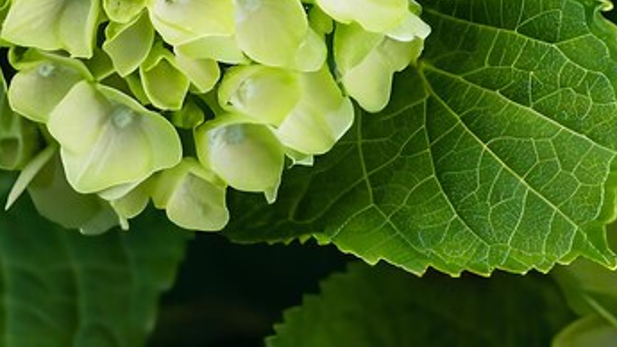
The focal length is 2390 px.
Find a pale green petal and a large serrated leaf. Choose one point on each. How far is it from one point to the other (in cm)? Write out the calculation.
Pale green petal: pixel (109, 138), depth ≈ 50.2 cm
Large serrated leaf: pixel (481, 135), depth ≈ 53.1 cm
Difference across the image ≈ 8.0 cm
Depth difference = 53.1 - 50.2 = 2.9 cm
Straight-line distance = √(difference across the image² + depth difference²) = √(8.0² + 2.9²) = 8.5 cm
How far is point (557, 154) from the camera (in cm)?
51.8
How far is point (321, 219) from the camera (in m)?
0.532
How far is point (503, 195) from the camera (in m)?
0.521
